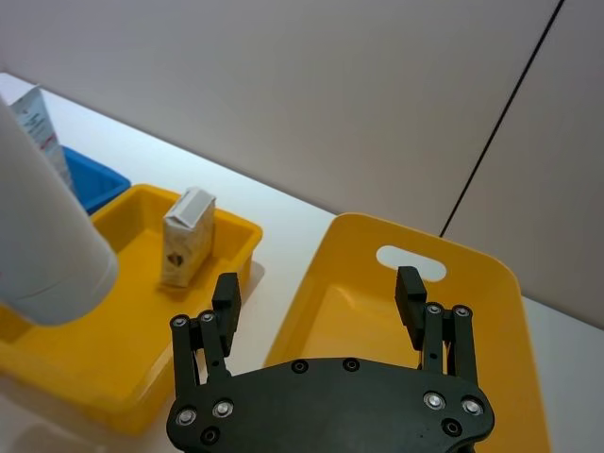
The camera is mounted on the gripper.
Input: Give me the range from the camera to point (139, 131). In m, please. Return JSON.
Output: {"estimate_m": 0.668}
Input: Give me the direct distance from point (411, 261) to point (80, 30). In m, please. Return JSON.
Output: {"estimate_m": 0.649}
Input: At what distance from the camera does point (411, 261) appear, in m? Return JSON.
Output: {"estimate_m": 0.533}
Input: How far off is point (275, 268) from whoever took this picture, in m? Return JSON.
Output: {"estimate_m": 0.491}
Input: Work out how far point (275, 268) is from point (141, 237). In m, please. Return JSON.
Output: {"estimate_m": 0.177}
